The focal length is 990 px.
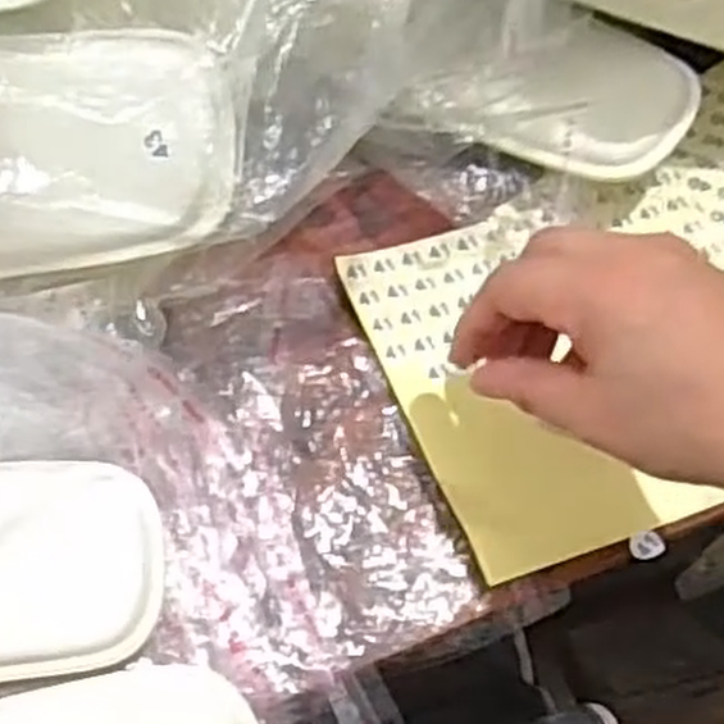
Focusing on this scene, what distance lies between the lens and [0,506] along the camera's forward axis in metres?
0.357

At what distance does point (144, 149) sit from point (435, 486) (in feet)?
0.570

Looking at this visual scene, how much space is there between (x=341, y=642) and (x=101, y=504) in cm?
10.5

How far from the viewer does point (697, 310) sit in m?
0.334

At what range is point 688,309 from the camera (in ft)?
1.097

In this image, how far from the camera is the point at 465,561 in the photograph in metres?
0.397

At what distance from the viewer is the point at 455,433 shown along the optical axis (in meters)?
0.421

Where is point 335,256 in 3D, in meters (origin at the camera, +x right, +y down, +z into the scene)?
(-0.014, -0.045, 0.462)

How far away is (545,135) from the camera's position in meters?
0.468

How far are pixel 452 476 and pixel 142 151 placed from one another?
175 mm

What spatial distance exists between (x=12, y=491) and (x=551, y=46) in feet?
1.025

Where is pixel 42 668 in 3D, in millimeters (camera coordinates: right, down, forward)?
(-115, 110, 334)

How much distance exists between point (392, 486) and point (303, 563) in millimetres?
53

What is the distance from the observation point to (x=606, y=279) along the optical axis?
1.125 ft

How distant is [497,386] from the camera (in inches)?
15.42

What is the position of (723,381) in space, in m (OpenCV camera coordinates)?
(0.104, 0.008, 0.322)

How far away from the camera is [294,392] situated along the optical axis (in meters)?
0.419
